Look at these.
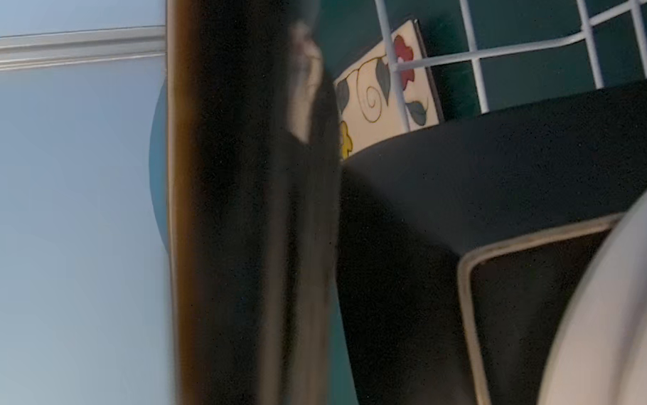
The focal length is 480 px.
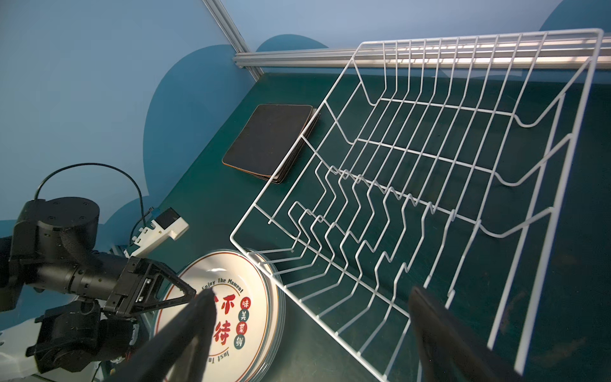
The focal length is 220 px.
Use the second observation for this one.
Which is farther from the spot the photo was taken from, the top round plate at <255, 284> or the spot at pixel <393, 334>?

The top round plate at <255, 284>.

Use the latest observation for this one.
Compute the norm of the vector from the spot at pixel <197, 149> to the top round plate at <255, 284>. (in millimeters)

Approx. 561 mm.

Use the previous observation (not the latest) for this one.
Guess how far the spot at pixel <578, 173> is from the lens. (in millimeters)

Approx. 147 mm.

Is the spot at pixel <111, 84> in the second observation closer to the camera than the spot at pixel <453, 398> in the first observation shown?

No.

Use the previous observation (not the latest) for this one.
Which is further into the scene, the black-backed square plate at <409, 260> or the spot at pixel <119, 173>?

The spot at pixel <119, 173>.

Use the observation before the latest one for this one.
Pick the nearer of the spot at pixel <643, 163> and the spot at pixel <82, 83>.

The spot at pixel <643, 163>.

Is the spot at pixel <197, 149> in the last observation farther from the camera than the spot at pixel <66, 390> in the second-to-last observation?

Yes.

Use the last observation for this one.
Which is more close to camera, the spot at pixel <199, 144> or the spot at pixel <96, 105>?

The spot at pixel <96, 105>.

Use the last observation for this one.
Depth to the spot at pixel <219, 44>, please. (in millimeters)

Approx. 714 mm.

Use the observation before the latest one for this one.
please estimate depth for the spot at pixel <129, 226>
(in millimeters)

Approx. 699 mm.

